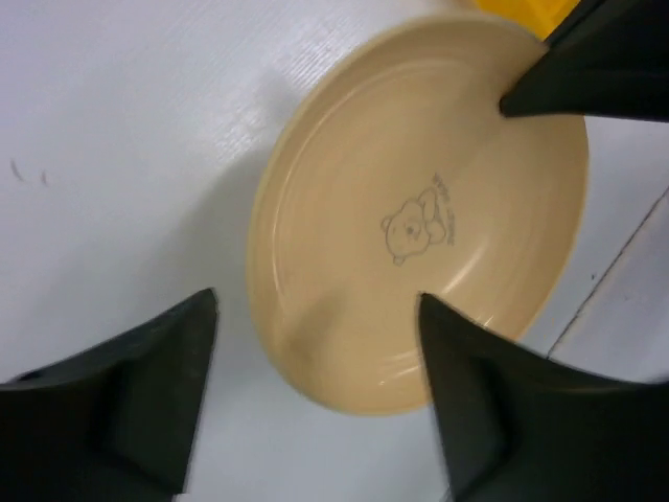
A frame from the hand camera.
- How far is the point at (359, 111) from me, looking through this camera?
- Estimated at 6.9 in.
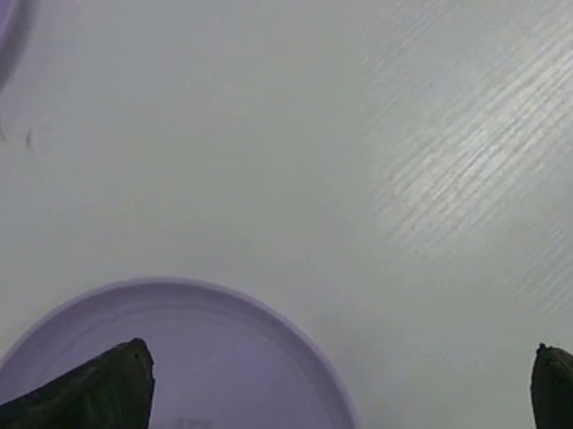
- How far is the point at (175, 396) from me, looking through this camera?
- Estimated at 13.8 in.
